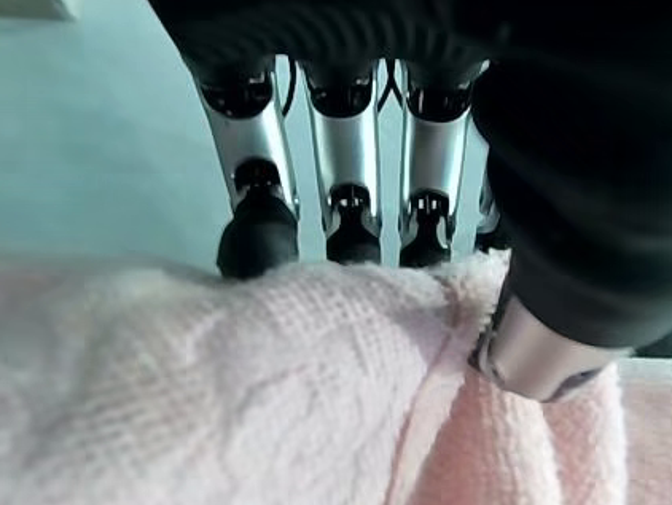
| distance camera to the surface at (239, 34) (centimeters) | 9.9 |
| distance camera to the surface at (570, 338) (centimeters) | 8.2 |
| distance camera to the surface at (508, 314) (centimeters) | 9.7 |
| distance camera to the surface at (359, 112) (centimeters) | 16.5 |
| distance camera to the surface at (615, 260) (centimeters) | 6.0 |
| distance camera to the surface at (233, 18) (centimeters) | 9.3 |
